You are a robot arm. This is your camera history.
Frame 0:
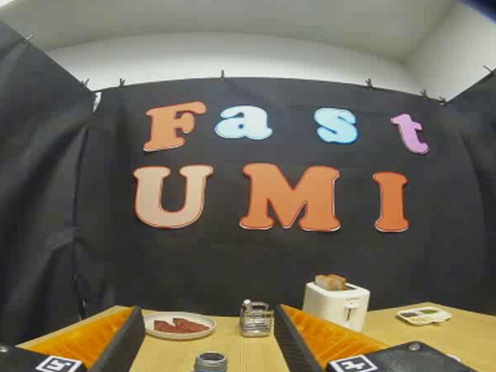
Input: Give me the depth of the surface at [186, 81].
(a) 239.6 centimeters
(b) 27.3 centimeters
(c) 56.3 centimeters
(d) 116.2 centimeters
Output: d
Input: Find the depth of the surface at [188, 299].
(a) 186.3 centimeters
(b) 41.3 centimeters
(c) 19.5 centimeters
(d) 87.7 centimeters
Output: d
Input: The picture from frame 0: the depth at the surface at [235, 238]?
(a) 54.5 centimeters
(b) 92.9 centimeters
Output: b
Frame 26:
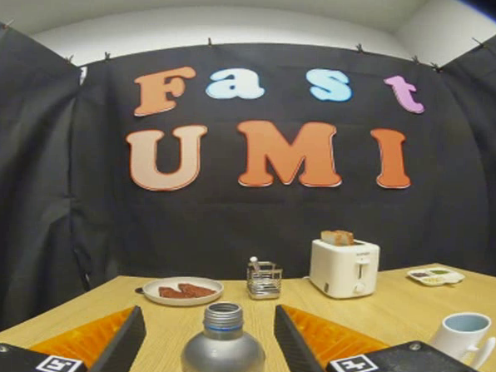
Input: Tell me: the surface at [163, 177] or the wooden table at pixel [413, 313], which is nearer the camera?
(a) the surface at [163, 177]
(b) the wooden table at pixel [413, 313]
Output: b
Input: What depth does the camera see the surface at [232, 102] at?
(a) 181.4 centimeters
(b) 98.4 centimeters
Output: b
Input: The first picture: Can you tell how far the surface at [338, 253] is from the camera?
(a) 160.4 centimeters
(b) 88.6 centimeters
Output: b
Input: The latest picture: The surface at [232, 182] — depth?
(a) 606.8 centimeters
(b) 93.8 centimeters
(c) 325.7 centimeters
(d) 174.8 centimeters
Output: b
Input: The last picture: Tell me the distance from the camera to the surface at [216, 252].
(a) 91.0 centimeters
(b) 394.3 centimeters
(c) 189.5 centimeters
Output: a
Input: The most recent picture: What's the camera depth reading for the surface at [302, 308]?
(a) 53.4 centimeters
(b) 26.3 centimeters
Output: a
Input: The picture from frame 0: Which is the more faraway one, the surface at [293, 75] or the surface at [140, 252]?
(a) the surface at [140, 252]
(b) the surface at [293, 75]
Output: b
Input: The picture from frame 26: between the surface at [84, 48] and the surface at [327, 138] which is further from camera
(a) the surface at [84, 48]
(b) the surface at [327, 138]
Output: a
